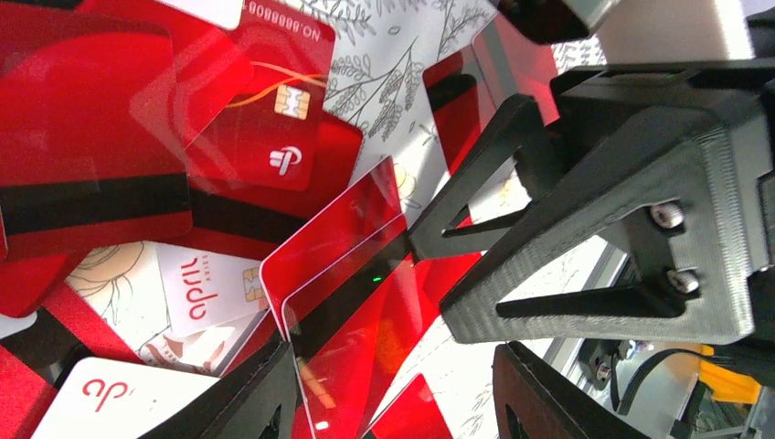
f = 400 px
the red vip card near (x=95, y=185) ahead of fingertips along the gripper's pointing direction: 0.018m
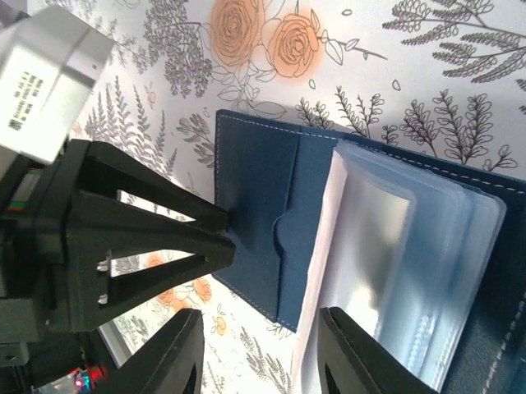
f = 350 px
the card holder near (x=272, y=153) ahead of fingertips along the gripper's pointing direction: 0.091m
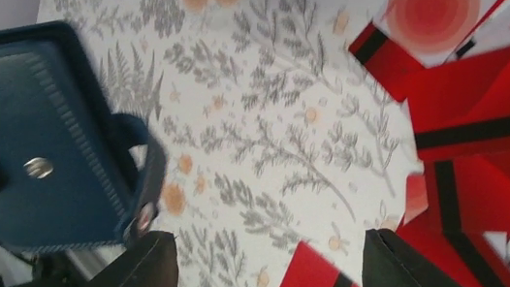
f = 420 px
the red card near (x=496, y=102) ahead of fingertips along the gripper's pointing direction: 0.131m
